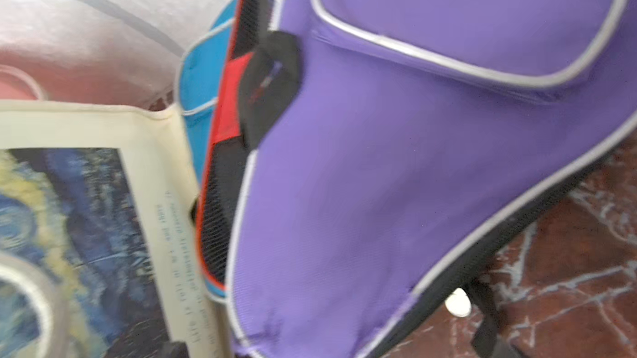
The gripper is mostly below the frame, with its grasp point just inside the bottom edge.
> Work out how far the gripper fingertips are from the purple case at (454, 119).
Distance is 0.110 m.
